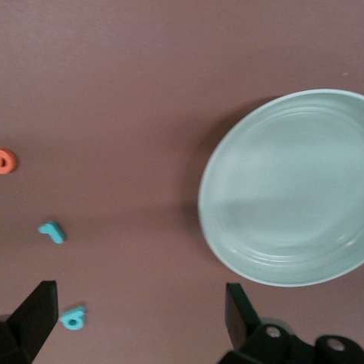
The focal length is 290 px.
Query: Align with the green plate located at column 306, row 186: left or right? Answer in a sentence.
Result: Compared with the jaws, the green plate located at column 306, row 186 is off to the right.
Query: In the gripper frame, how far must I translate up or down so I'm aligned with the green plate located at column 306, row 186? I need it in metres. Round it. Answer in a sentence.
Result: Viewed through the wrist-mounted camera, the green plate located at column 306, row 186 is displaced vertically from the gripper's boresight by 0.04 meters up.
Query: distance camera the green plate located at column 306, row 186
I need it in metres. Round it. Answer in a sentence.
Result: From the lens, the green plate located at column 306, row 186 is about 0.29 meters away.
